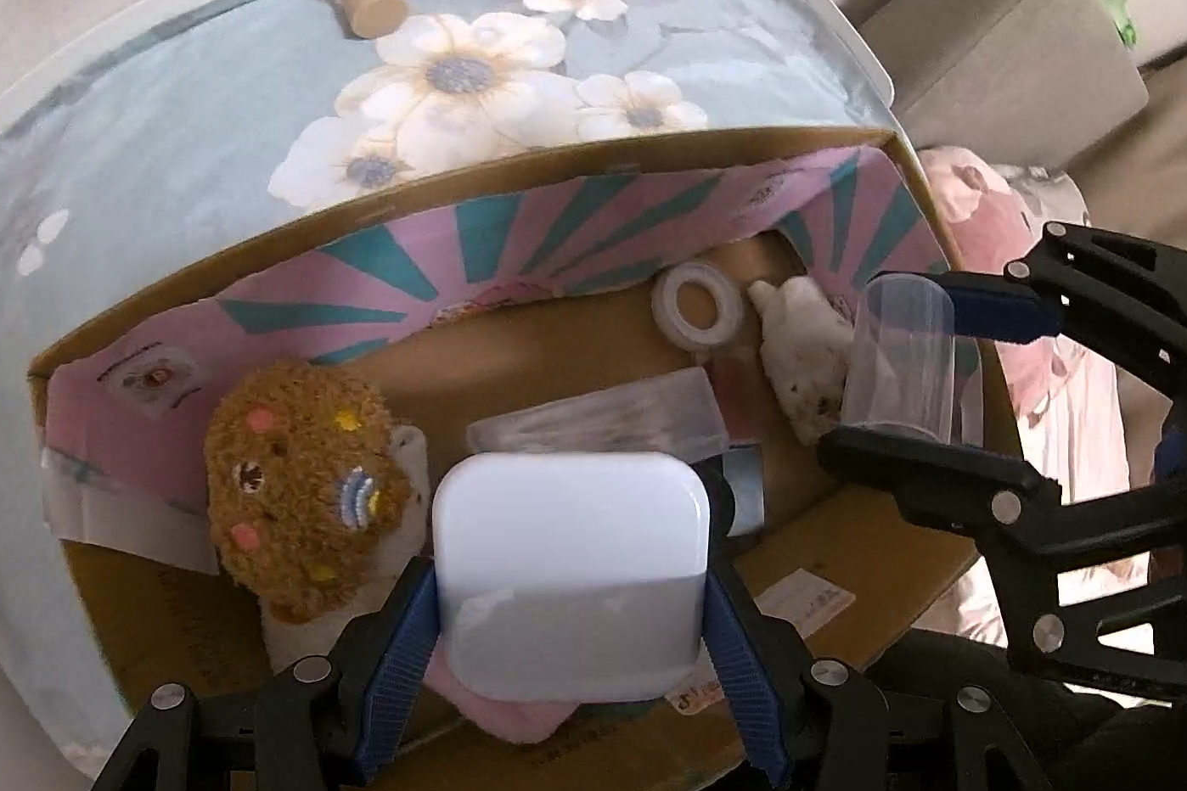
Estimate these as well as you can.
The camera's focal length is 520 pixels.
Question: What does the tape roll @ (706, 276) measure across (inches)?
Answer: 1.7 in

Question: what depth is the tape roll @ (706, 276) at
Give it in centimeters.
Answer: 22.7 cm

